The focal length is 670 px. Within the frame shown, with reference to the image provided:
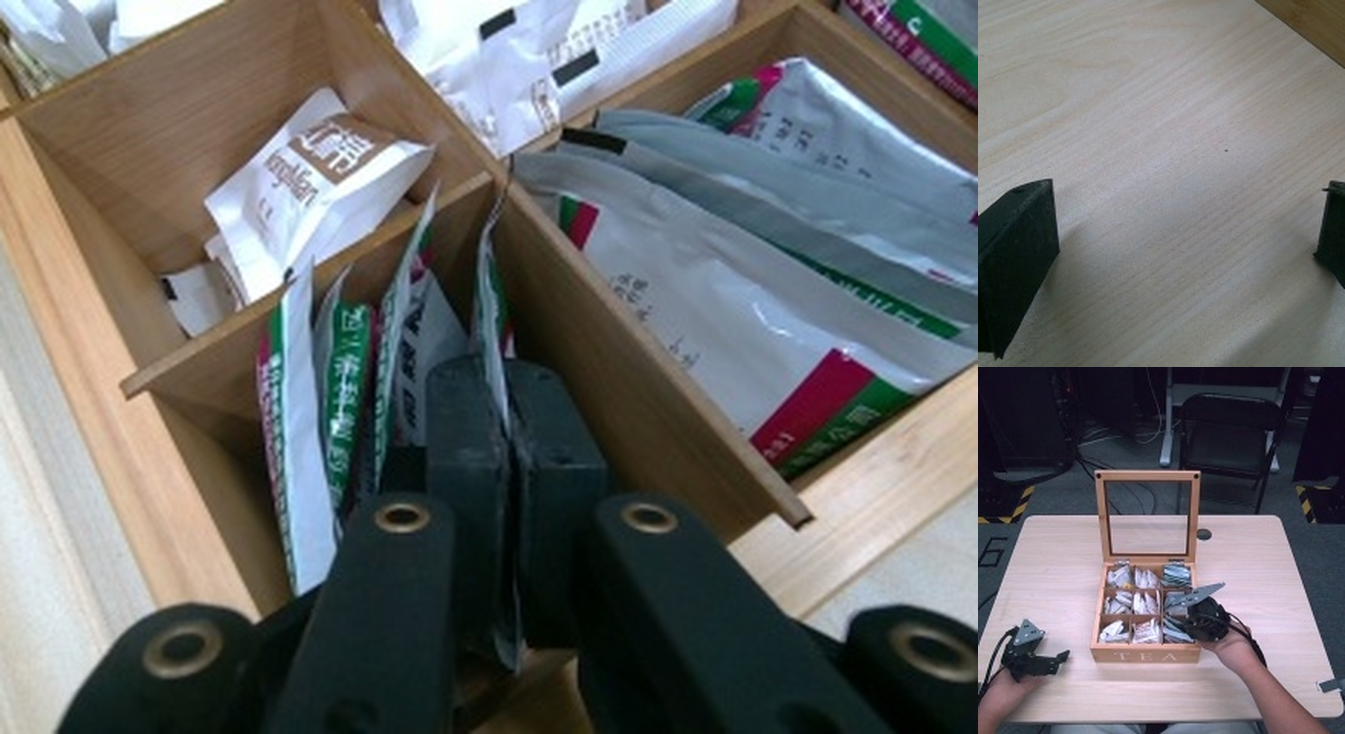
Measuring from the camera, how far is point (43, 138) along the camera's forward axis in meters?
0.128

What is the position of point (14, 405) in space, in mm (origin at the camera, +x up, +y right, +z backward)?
(-11, -134, -176)

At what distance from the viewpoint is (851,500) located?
3.69 inches

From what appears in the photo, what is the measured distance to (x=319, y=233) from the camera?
0.424 feet

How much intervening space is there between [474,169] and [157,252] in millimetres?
100

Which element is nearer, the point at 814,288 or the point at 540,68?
the point at 814,288

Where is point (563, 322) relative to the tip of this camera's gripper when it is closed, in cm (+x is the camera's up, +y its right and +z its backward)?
(1.4, 1.4, -0.7)

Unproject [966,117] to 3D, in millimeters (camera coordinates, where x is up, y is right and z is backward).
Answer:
(42, 80, -119)

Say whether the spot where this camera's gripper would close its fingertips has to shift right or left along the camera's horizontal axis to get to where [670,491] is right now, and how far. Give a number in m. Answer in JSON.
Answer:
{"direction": "right", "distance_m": 0.032}

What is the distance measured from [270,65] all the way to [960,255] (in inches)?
5.51

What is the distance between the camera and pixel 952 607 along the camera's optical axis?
159mm

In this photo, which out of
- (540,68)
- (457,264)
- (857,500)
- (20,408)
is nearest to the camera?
(857,500)

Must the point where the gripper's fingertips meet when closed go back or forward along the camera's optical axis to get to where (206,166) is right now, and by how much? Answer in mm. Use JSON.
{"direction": "forward", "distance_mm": 47}

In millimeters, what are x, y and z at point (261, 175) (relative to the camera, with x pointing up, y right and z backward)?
(46, -55, -155)

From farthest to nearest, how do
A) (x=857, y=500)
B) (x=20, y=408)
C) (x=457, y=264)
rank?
(x=20, y=408) > (x=457, y=264) > (x=857, y=500)

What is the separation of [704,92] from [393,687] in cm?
12.1

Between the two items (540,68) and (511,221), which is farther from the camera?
(540,68)

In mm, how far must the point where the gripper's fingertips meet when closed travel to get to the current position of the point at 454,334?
13

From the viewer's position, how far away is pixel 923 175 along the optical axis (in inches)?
4.57

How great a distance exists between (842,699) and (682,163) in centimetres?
8.5

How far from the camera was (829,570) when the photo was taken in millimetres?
90

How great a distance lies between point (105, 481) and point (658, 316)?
97 millimetres

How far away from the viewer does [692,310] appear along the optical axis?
4.73 inches

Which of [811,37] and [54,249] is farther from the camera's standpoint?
[811,37]

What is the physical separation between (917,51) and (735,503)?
0.090 m

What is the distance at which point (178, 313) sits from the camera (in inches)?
6.72

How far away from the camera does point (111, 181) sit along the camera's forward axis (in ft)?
0.479
